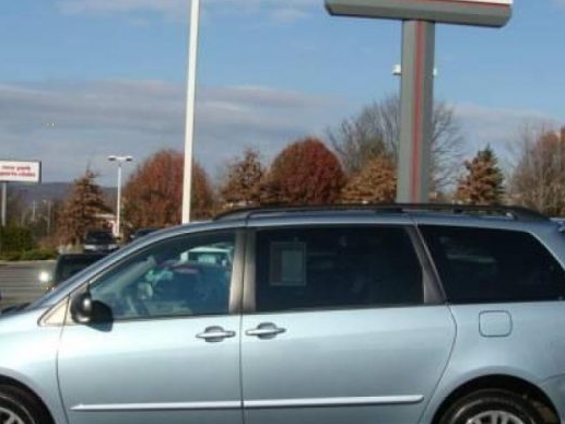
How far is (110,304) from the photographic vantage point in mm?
6456

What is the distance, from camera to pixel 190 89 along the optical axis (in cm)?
1978

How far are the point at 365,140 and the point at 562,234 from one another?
50.6 meters

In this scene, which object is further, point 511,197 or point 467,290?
point 511,197

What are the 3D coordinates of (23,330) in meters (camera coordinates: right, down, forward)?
(-1.60, 0.73, 6.35)

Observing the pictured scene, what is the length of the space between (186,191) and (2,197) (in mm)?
59710

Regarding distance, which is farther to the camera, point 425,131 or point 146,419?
point 425,131

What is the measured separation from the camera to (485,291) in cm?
654

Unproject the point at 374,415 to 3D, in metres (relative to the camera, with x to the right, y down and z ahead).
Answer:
(0.56, 1.24, 6.30)

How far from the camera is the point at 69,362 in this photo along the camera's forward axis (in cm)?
626

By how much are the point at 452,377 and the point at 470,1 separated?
713 inches

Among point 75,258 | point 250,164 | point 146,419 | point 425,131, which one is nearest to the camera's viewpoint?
point 146,419

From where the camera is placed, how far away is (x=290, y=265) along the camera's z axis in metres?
6.49

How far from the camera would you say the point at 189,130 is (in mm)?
19892

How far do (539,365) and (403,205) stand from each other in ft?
4.46

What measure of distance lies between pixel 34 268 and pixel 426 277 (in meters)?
44.1

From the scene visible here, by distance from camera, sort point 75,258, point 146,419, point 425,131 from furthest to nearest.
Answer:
1. point 425,131
2. point 75,258
3. point 146,419

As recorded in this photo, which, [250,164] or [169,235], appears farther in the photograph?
[250,164]

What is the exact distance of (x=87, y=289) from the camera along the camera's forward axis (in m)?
6.49

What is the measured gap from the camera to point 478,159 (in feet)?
163

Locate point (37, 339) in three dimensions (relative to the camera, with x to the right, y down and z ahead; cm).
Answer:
(-150, 78, 632)

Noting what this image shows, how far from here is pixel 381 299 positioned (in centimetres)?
645

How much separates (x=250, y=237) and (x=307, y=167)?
46.9 meters
